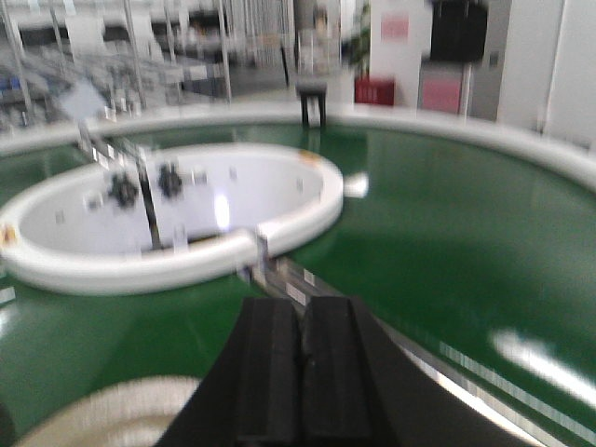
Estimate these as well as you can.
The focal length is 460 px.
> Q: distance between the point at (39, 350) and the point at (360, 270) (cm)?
39.9 centimeters
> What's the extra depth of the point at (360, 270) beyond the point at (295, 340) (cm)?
54.0 centimeters
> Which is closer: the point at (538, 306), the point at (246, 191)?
The point at (538, 306)
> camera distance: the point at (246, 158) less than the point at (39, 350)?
No
